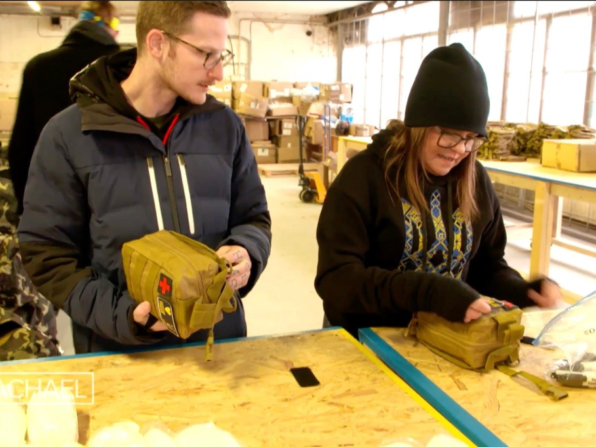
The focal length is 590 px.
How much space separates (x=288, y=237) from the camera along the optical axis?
5452 millimetres

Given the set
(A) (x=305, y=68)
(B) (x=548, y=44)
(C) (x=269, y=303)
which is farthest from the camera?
(A) (x=305, y=68)

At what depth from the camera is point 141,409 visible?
108 cm

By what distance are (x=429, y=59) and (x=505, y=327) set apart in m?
0.67

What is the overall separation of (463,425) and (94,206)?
0.90 meters

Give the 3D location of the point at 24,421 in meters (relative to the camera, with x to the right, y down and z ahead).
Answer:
(-0.46, 0.34, 0.99)

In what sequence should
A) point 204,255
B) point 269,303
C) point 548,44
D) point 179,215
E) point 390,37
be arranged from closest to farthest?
point 204,255 < point 179,215 < point 269,303 < point 548,44 < point 390,37

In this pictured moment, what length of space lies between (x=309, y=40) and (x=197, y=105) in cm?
1135

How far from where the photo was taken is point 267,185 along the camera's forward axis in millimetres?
8229

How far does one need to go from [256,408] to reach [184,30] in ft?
2.67

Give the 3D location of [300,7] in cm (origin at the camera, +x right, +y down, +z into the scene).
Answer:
(5, -400, 1086)

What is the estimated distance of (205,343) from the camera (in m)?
1.39

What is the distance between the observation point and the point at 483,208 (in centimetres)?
161

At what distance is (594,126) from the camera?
232 inches

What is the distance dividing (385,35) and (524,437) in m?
9.63

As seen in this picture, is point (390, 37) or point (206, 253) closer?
point (206, 253)

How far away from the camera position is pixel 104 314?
1.22m

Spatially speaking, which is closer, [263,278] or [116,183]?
[116,183]

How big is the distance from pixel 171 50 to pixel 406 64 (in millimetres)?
8509

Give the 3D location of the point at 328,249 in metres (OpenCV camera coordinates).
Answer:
(0.08, 0.07, 1.48)

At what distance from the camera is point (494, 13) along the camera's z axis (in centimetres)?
704

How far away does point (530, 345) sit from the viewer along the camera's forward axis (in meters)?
1.43

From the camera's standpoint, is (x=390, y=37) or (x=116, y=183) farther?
(x=390, y=37)
